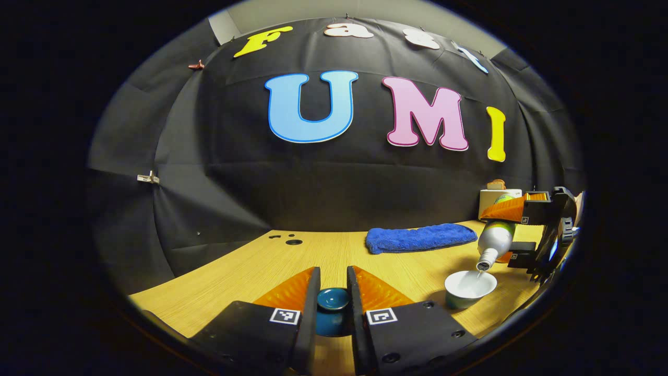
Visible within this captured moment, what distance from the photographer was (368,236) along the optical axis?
511mm

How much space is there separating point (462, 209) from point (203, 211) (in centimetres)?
105.4

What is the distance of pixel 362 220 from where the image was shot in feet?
1.970

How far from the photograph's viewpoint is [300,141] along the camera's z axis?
20.17 inches

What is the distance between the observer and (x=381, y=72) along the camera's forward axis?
0.449 m

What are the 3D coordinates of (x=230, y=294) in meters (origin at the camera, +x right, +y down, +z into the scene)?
(-0.160, 0.181, 0.179)

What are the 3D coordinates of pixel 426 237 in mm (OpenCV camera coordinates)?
(279, 149, 427)

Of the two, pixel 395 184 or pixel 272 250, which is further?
pixel 395 184

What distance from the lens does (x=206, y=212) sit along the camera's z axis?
491 millimetres

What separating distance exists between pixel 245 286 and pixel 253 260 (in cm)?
12.3

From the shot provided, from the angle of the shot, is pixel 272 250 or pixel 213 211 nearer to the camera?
pixel 272 250

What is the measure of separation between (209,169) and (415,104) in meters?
0.817

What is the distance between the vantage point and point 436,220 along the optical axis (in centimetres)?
59.2

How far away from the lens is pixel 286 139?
0.507 metres

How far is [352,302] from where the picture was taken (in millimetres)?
83

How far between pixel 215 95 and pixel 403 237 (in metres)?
0.937

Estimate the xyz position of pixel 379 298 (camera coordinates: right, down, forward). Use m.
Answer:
(0.029, 0.075, 0.083)

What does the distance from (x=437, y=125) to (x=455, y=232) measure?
1.415 ft

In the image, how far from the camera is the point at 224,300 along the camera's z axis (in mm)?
159

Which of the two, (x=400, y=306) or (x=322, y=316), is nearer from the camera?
(x=400, y=306)

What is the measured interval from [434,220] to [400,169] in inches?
11.48

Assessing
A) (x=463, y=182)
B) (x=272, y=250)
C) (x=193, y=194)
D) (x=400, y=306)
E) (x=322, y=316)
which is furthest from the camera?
(x=463, y=182)

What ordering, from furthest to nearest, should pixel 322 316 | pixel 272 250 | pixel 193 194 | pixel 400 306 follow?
pixel 193 194
pixel 272 250
pixel 322 316
pixel 400 306
